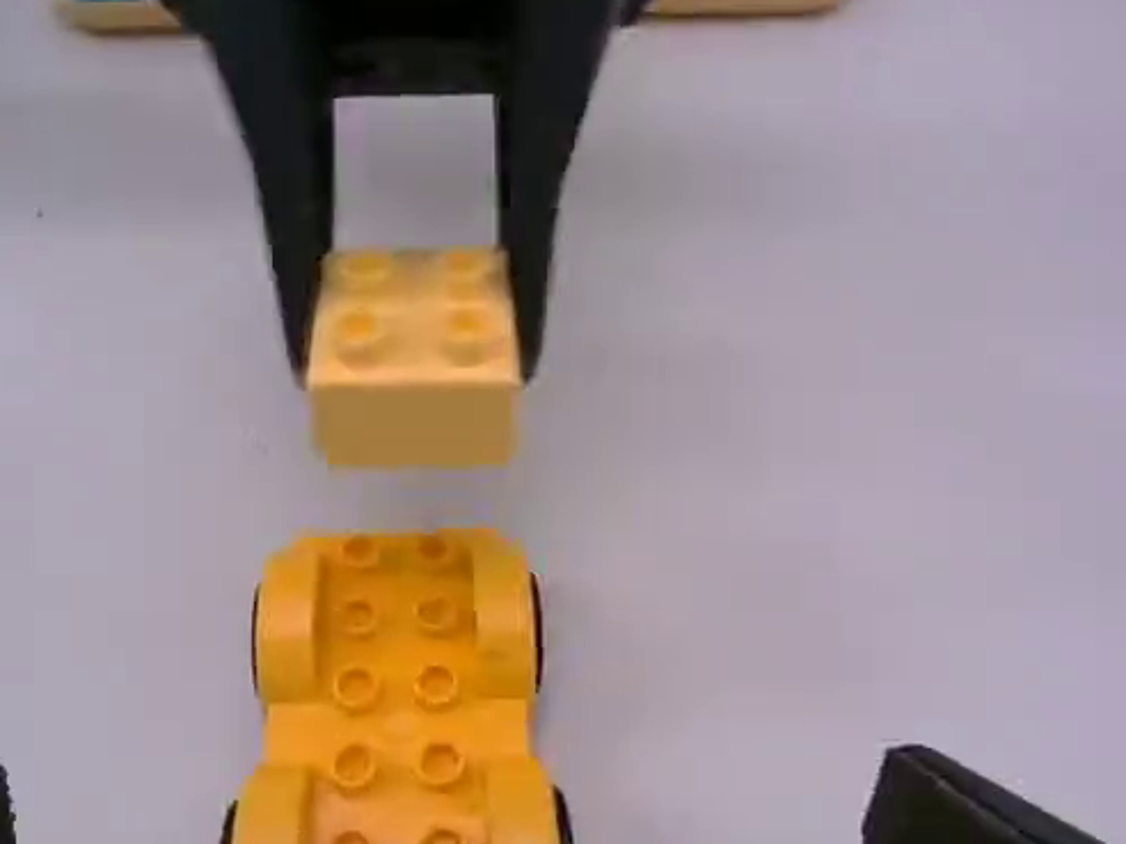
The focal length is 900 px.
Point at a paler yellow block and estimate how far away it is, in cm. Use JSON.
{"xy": [415, 383], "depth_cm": 13.5}
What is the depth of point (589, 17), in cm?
13.8
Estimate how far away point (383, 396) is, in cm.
13.6
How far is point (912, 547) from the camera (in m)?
0.227
